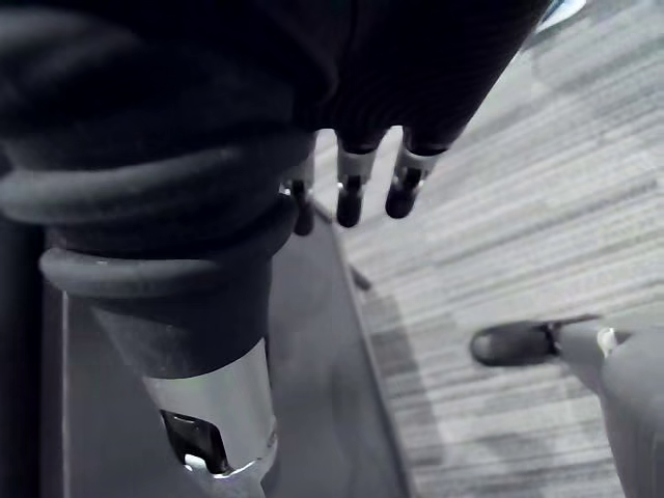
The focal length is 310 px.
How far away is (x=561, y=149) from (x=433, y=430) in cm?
53.9

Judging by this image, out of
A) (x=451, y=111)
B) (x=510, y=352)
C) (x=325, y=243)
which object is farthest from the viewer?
(x=510, y=352)

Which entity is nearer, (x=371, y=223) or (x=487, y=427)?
(x=487, y=427)

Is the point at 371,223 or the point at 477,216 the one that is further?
the point at 371,223

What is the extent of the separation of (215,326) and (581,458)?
62.1 centimetres

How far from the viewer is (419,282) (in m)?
0.609

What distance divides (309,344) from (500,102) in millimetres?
622

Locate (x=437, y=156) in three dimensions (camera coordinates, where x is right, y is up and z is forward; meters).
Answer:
(0.048, 0.044, 0.132)

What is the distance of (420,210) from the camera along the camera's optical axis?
639mm

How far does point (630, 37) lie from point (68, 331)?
86.0 cm

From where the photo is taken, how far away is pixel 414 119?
9.2 centimetres

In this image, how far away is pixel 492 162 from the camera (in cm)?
59.9

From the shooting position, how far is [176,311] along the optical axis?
6.0 cm

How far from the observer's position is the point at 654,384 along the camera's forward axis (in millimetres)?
173

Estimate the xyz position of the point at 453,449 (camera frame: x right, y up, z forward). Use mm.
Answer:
(218, -316, 525)

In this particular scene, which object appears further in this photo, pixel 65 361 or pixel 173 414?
pixel 65 361

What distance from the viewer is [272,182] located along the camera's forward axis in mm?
62

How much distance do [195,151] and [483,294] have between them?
0.594 metres

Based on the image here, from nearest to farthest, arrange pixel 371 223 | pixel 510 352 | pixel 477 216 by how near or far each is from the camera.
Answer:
1. pixel 510 352
2. pixel 477 216
3. pixel 371 223

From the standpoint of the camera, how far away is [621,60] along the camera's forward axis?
53.0 centimetres

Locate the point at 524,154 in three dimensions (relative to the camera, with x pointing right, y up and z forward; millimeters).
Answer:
(369, 196, 576)

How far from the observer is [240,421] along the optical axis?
83mm

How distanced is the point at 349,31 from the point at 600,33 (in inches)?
31.23
